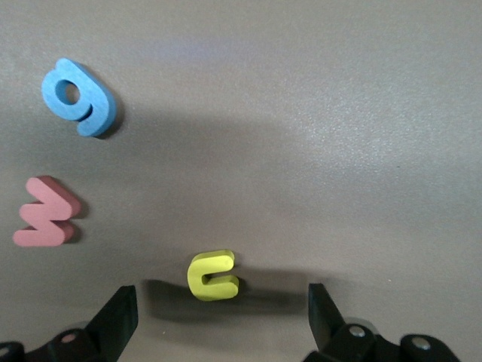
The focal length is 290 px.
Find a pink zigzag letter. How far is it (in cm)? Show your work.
Location: (47, 215)
Edges: (41, 246), (56, 182)
Size in pixels = sqrt((56 - 41)^2 + (246 - 182)^2) = 66 px
True size ≈ 3.2 cm
Distance from the camera = focal length * true size / size in pixels = 290 * 3.2 / 66 = 14.1 cm
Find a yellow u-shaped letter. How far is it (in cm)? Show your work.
Location: (206, 288)
Edges: (208, 252), (216, 299)
Size in pixels = sqrt((216 - 208)^2 + (299 - 252)^2) = 48 px
True size ≈ 2.4 cm
Distance from the camera = focal length * true size / size in pixels = 290 * 2.4 / 48 = 14.5 cm
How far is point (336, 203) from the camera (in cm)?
14.5
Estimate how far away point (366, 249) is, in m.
0.15
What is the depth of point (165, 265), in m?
0.15
